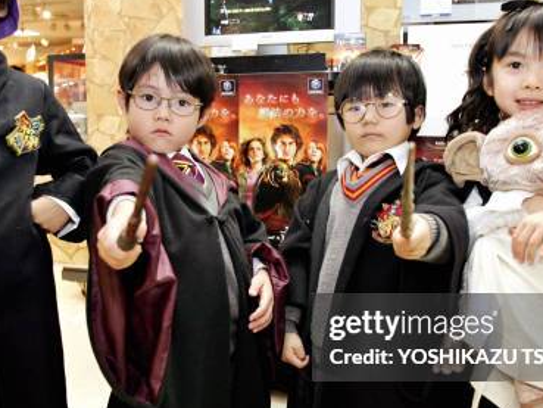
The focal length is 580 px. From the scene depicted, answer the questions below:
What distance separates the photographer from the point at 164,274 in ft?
3.68

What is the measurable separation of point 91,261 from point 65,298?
3.19 metres

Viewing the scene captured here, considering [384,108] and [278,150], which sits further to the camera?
[278,150]

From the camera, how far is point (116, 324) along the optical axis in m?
1.14

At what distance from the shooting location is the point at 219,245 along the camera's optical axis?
50.9 inches

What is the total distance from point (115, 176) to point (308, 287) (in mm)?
534

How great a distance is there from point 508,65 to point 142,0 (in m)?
3.39

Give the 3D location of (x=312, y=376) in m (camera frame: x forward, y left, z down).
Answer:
(1.35, -0.10, 0.40)

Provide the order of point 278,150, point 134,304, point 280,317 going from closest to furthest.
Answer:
1. point 134,304
2. point 280,317
3. point 278,150

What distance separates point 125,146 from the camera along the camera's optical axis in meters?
1.27

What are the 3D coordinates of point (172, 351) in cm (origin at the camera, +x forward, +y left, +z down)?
(121, 21, 32)

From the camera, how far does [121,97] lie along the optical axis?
1348 millimetres

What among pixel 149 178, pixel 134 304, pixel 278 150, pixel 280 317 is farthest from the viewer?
pixel 278 150

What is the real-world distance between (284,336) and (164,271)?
400 mm

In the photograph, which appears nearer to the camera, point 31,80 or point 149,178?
point 149,178

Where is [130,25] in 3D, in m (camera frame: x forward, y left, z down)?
(4.16, 1.02, -1.28)

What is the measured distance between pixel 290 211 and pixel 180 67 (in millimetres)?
1210

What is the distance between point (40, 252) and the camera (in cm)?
124

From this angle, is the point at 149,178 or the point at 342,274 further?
the point at 342,274

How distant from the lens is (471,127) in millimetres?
1383

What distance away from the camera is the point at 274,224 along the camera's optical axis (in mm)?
2439

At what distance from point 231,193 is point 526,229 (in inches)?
26.7

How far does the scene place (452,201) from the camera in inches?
49.1
